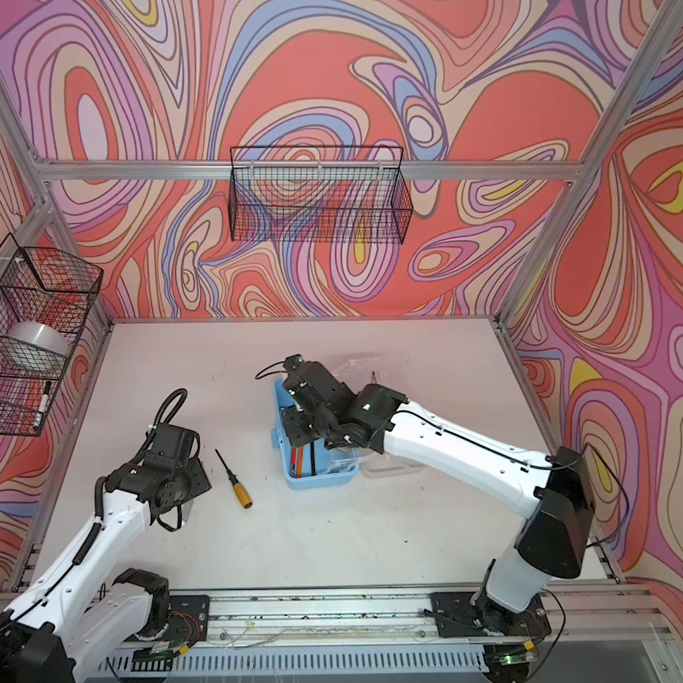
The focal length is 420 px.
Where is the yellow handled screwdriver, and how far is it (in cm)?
(243, 498), 88.1 cm
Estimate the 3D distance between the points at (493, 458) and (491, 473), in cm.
1.7
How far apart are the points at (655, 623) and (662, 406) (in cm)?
39.0
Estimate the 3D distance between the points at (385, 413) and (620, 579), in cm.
72.2
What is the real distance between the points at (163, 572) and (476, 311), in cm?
110.7
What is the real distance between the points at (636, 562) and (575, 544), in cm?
57.6
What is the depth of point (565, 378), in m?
1.004
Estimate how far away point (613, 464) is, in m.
0.852
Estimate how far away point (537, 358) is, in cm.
111.6
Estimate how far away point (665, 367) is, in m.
0.727
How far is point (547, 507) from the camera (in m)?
0.422
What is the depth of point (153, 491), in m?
0.568
